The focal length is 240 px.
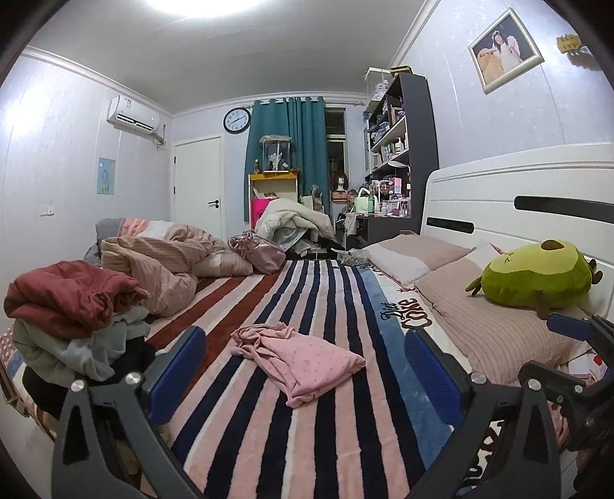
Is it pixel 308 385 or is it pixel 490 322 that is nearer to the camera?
pixel 308 385

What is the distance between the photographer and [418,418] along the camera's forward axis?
0.296 m

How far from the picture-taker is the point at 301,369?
1.349ft

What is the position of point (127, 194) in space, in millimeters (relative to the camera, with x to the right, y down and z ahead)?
(-2196, -798, 2205)

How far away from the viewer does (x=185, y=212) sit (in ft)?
10.428

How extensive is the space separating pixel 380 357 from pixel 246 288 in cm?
66.2

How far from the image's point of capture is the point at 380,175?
2.567m

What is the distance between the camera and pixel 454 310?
567mm

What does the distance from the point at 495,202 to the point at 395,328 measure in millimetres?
749

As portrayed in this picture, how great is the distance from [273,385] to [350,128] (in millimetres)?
3359

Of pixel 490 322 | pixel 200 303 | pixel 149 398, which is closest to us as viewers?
pixel 149 398

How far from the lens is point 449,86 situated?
1.076 metres

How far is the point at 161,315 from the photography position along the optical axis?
25.75 inches

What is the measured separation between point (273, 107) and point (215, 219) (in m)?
1.821

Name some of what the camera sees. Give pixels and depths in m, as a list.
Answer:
- unmoved pink garment [302, 355]: 0.451 m

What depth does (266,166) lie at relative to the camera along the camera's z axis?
9.507ft

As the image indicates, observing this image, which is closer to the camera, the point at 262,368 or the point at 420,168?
the point at 262,368

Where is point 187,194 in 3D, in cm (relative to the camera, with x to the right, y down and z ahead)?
(-178.7, -98.4, 313.7)
